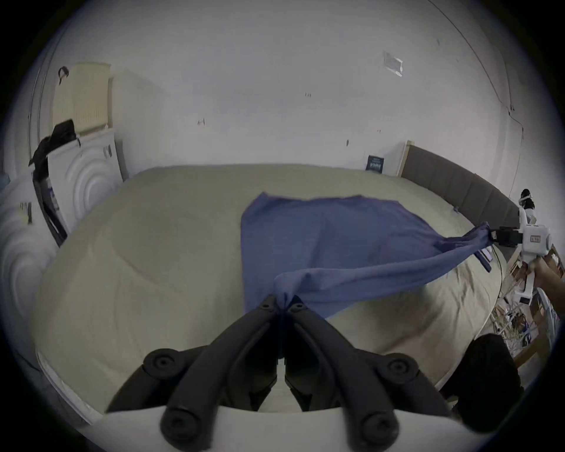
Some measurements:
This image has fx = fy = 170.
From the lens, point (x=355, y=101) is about 868 millimetres away.
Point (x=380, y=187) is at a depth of 799 millimetres.
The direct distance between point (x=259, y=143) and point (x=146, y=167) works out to 803 millimetres.
